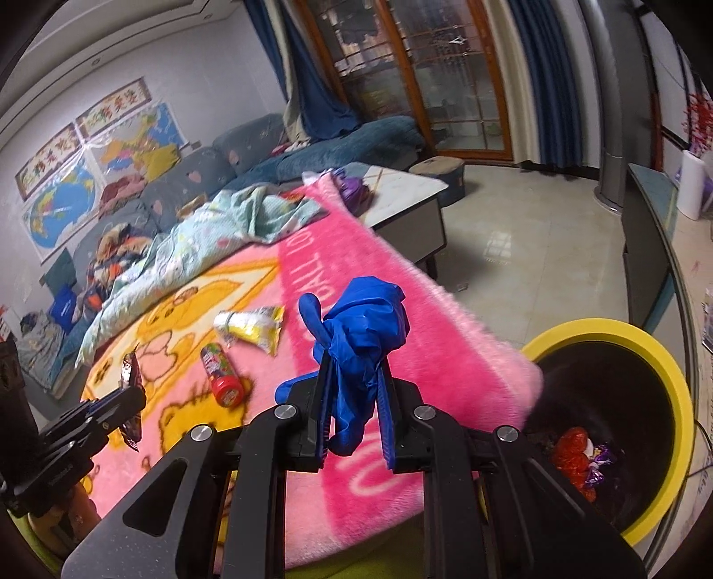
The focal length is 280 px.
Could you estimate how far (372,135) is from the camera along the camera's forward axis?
68.29 inches

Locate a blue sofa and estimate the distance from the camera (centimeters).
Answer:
[232, 165], 245.7 centimeters

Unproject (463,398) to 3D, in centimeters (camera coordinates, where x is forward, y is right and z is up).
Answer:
(19.2, 8.6, -8.4)

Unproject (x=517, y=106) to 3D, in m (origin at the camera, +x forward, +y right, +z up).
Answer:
(1.265, 1.088, 1.238)

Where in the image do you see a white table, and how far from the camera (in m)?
(410, 201), 0.812 m

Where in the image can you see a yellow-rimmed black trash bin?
(646,352)

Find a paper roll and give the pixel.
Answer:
[693, 187]

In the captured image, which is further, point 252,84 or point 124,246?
point 252,84

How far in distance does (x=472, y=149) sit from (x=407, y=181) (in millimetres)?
1633

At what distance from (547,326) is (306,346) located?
86.1 centimetres

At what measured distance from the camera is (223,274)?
20.20 inches

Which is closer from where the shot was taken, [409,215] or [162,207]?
[409,215]

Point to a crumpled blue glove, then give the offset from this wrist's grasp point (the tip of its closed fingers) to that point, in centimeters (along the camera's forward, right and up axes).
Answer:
(361, 321), offset (-2.2, 0.2, 2.5)

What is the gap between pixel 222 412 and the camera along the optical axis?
0.838 ft

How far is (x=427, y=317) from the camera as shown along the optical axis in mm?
268

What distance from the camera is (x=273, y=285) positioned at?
411 millimetres

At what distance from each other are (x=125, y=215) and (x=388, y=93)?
8.835 ft

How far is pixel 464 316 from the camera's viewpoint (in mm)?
260

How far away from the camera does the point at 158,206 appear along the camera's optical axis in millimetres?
1999

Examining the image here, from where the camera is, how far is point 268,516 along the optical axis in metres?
0.040

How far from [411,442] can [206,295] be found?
1.662 ft

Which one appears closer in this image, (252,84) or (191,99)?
(191,99)
